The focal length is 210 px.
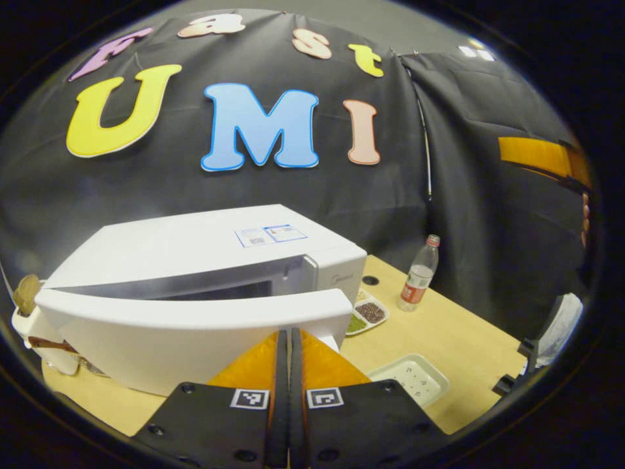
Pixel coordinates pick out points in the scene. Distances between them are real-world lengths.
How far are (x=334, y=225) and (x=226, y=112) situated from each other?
535mm

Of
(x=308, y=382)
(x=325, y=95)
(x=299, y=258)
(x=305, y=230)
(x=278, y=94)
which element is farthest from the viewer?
(x=325, y=95)

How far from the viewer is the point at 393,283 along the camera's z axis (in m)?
0.627

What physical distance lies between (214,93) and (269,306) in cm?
60.8

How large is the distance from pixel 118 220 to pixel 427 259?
0.767m

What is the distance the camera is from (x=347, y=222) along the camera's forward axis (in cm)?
74.7

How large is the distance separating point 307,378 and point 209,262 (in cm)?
17.0

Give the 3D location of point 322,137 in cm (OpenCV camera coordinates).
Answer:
(4.1, -35.8, 61.0)

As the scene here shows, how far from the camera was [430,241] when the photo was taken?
0.428 m

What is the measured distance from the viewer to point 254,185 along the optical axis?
0.544 metres

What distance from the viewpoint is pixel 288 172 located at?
585 millimetres

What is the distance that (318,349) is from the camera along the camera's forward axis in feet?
0.351

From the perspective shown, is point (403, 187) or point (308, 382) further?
point (403, 187)

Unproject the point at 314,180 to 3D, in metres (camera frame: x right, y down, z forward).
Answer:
(0.008, -0.192, 0.638)

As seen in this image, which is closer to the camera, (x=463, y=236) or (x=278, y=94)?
(x=278, y=94)

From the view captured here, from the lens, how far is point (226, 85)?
1.324ft

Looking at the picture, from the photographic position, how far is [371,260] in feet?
2.547

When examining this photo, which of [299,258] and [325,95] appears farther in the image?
[325,95]

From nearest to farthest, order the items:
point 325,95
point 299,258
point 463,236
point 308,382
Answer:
point 308,382 < point 299,258 < point 325,95 < point 463,236

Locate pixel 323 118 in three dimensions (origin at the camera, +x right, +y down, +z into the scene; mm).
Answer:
(47, -437, 593)

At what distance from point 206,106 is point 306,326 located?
0.600 meters

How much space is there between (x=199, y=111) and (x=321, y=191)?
46.5 cm

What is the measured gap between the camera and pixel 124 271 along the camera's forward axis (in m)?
0.158
